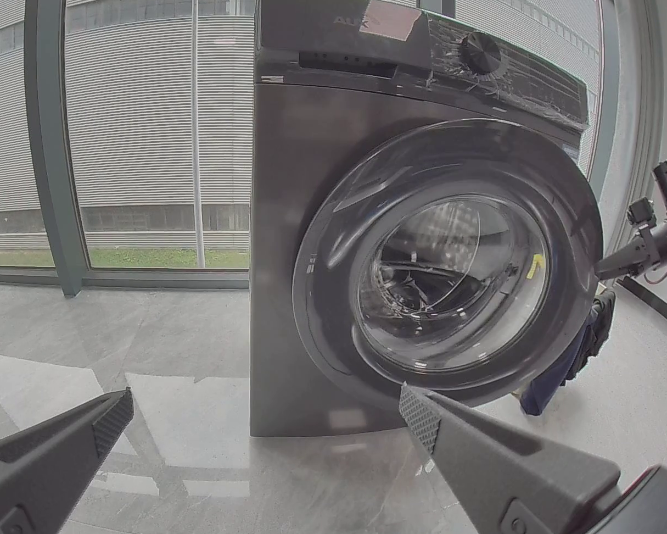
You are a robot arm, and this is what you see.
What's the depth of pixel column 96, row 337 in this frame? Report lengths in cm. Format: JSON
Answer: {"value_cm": 74.2}
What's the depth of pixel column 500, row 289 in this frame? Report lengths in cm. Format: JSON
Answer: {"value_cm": 51.0}
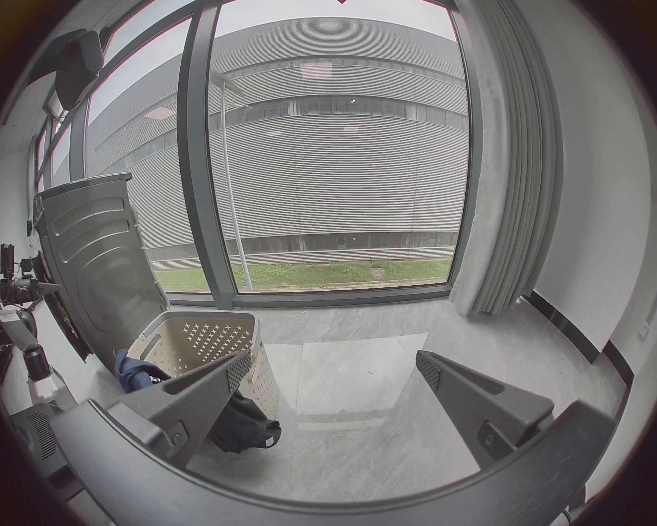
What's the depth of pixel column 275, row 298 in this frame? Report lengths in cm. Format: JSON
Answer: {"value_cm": 103.8}
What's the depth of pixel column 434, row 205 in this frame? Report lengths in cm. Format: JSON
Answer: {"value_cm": 89.2}
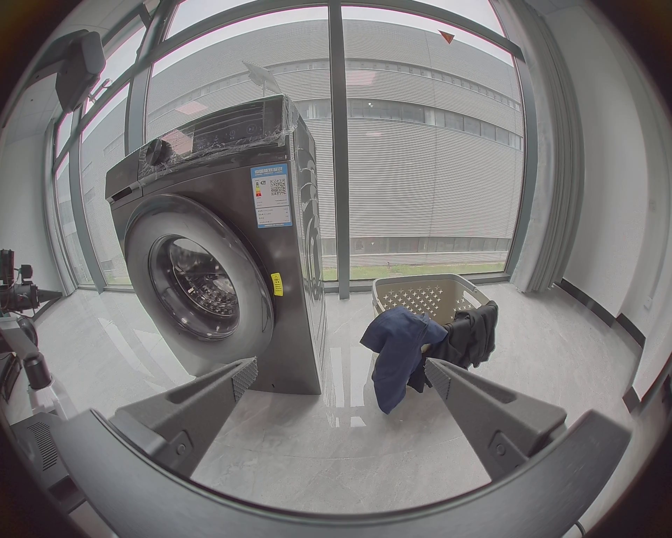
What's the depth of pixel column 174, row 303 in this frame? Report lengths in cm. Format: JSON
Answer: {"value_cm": 43.0}
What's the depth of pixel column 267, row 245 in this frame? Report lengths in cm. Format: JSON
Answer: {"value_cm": 33.4}
